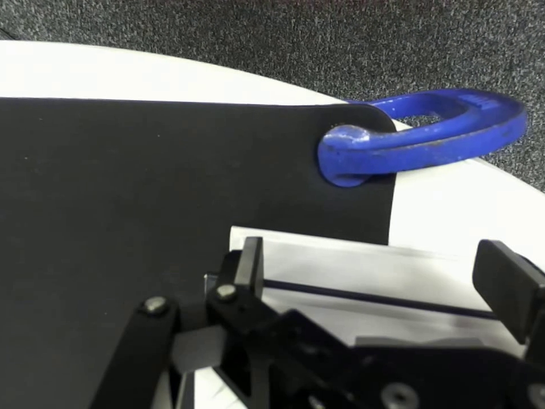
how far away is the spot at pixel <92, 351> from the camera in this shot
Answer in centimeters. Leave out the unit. 25.4
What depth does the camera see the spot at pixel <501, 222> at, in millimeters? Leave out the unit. 187
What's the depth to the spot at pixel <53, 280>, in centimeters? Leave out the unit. 23.5
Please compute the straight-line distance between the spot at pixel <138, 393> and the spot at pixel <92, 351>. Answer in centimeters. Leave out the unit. 20.2
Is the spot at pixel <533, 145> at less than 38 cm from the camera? no
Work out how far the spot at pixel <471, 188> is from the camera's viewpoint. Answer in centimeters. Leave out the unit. 18.3
